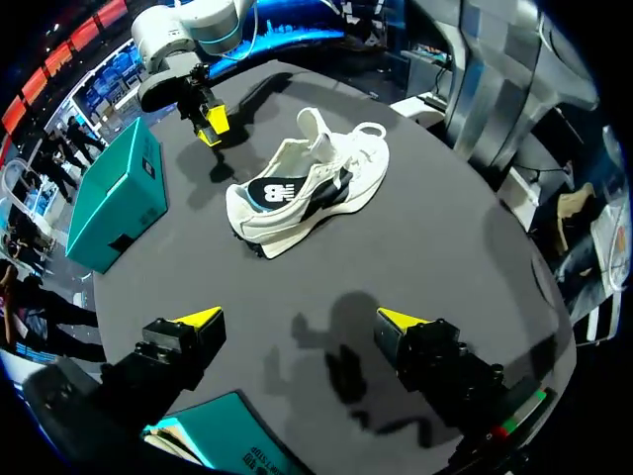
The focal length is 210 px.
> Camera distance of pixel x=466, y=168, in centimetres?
34.3 centimetres.
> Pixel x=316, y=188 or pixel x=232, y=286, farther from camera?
Pixel x=232, y=286.
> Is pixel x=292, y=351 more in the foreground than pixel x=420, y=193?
Yes.
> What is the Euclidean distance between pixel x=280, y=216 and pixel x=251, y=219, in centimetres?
3.6 centimetres.
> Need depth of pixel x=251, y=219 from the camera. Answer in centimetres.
24.6 centimetres.
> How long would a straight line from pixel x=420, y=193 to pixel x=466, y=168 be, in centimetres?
15.8 centimetres.
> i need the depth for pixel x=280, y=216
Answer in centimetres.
25.6 centimetres.
